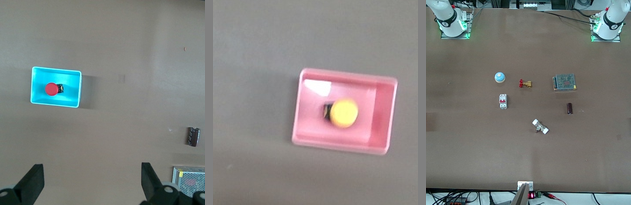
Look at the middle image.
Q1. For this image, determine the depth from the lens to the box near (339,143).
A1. 541 millimetres or so.

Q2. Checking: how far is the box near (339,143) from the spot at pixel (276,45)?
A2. I'd say 192 millimetres.

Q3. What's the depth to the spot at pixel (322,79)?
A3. It's about 558 millimetres away.

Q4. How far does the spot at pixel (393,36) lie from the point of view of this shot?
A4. Its depth is about 595 millimetres.

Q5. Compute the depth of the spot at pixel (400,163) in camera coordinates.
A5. Roughly 597 millimetres.

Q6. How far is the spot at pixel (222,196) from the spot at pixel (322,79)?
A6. Just about 258 millimetres.

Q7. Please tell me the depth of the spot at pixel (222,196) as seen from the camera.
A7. Maybe 555 millimetres.

